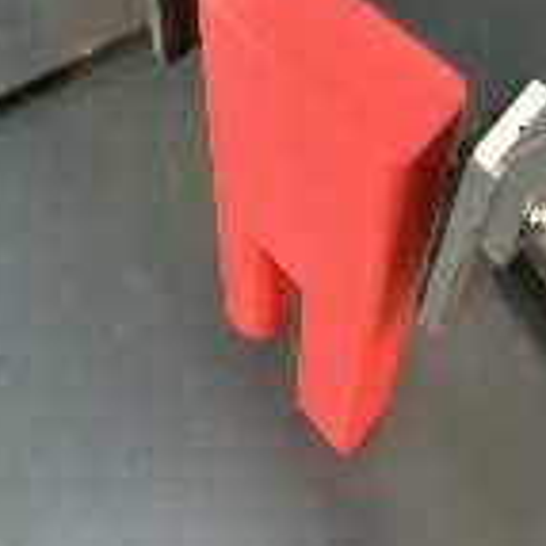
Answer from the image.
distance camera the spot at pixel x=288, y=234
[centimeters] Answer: 14.6
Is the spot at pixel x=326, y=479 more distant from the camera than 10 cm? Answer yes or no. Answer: Yes
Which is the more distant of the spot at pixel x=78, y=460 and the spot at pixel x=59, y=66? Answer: spot at pixel x=59, y=66
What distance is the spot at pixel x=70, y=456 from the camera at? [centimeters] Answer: 18.7
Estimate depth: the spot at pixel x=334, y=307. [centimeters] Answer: 14.5
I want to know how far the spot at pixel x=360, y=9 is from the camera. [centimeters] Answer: 12.3
